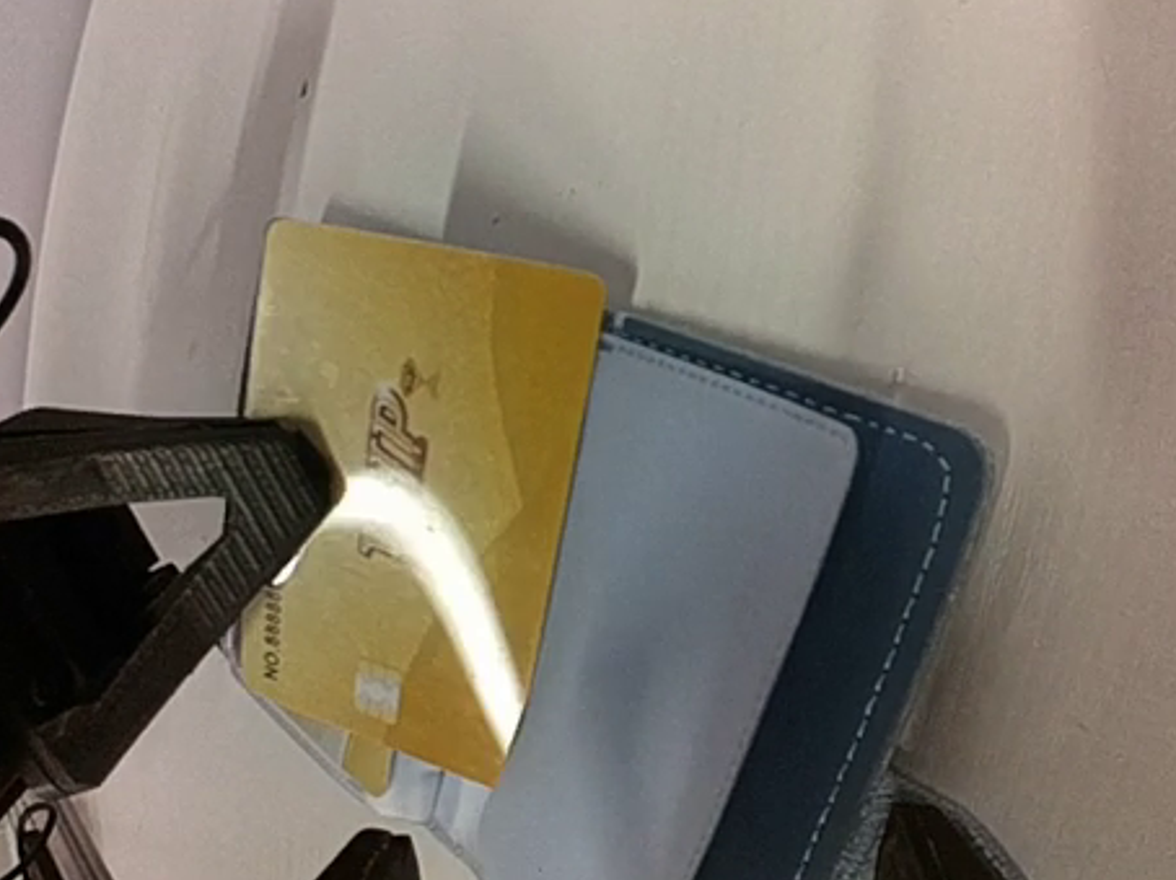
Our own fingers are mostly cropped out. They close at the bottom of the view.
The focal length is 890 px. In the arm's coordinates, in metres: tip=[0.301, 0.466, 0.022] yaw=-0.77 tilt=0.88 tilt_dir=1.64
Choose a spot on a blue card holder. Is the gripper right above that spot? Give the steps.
Blue card holder: pixel (825, 736)
Spot straight below the gripper: (684, 847)
Error right in the image ≈ 0.018 m
Error up in the image ≈ 0.017 m
Image right, in the arm's axes = (cos(yaw), sin(yaw)) = (cos(-0.77), sin(-0.77)) = (0.718, -0.696)
Image up, in the arm's axes = (-sin(yaw), cos(yaw)) = (0.696, 0.718)
Move = error right · image right + error up · image up = 0.018 · (0.718, -0.696) + 0.017 · (0.696, 0.718) = (0.025, 0.000) m
New position = tip + move = (0.301, 0.466) + (0.025, 0.000) = (0.326, 0.466) m
Distance to move = √(0.025² + 0.000²) = 0.025 m
Lined up (within 0.02 m)? 0.025 ≥ 0.02, so no
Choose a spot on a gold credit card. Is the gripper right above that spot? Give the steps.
Gold credit card: pixel (433, 361)
Spot straight below the gripper: (684, 847)
Error right in the image ≈ -0.039 m
Error up in the image ≈ 0.064 m
Image right, in the arm's axes = (cos(yaw), sin(yaw)) = (cos(-0.77), sin(-0.77)) = (0.718, -0.696)
Image up, in the arm's axes = (-sin(yaw), cos(yaw)) = (0.696, 0.718)
Move = error right · image right + error up · image up = -0.039 · (0.718, -0.696) + 0.064 · (0.696, 0.718) = (0.017, 0.073) m
New position = tip + move = (0.301, 0.466) + (0.017, 0.073) = (0.318, 0.539) m
Distance to move = √(0.017² + 0.073²) = 0.075 m
Lined up (within 0.02 m)? 0.075 ≥ 0.02, so no
